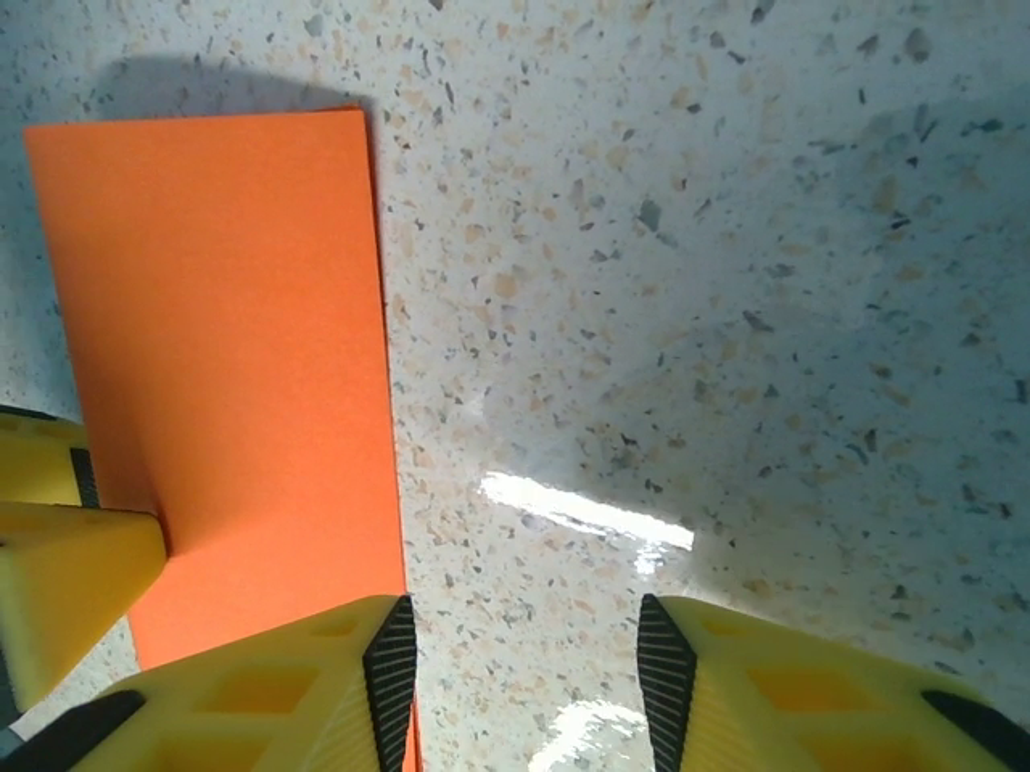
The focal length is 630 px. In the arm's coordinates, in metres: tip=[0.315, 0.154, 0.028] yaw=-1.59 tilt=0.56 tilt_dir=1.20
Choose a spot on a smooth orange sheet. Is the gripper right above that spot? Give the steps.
Smooth orange sheet: pixel (213, 240)
Spot straight below the gripper: (589, 559)
Error right in the picture ≈ -0.080 m
Error up in the picture ≈ 0.054 m
Picture right, in the arm's axes = (cos(yaw), sin(yaw)) = (cos(-1.59), sin(-1.59)) = (-0.019, -1.000)
Picture up, in the arm's axes = (-sin(yaw), cos(yaw)) = (1.000, -0.019)
Move = error right × picture right + error up × picture up = -0.080 × (-0.019, -1.000) + 0.054 × (1.000, -0.019) = (0.056, 0.079) m
Goal = tip + move = (0.315, 0.154) + (0.056, 0.079) = (0.371, 0.233) m
Distance to move = √(0.056² + 0.079²) = 0.097 m
Lined up (within 0.02 m)? 0.097 ≥ 0.02, so no
